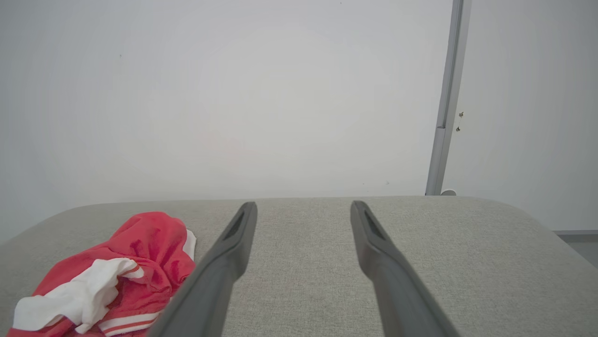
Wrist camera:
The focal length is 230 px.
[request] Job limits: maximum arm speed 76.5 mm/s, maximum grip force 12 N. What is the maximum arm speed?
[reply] The maximum arm speed is 76.5 mm/s.
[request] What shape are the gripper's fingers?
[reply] Long and narrow, with angled tips
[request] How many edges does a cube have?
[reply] Twelve edges
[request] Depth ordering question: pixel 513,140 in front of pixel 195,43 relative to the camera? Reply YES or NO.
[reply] NO.
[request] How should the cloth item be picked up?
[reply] Pinch a raised fold and lift gently
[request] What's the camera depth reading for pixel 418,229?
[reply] The distance from the camera to pixel 418,229 is 0.368 meters.
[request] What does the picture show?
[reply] A crumpled red and white fabric item lies on a grey surface in front of a pale wall, with two gripper fingers in the foreground.
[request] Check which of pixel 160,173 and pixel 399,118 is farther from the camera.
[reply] Comparing pixel 399,118 and pixel 160,173, the more distant object is pixel 160,173.
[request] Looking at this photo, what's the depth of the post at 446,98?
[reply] The post at 446,98 has a depth from the camera of 0.581 meters.
